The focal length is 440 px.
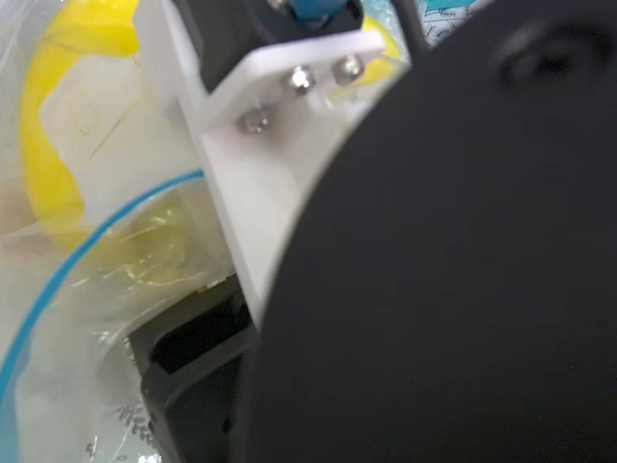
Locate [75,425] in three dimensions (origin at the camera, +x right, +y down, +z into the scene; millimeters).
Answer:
(-96, 76, 180)

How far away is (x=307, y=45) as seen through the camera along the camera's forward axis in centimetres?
9.1

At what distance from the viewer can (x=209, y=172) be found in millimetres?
101

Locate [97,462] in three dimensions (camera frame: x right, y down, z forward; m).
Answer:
(-0.086, 0.089, 0.177)

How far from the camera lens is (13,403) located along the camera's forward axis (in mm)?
177

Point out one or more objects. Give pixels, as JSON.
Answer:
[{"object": "dark blurred bulk", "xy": [605, 331]}]

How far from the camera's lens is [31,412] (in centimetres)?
17.8

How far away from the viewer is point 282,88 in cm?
9.3

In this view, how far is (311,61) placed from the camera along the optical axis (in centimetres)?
9.1

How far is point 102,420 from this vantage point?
0.604 feet

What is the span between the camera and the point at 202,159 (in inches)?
4.02
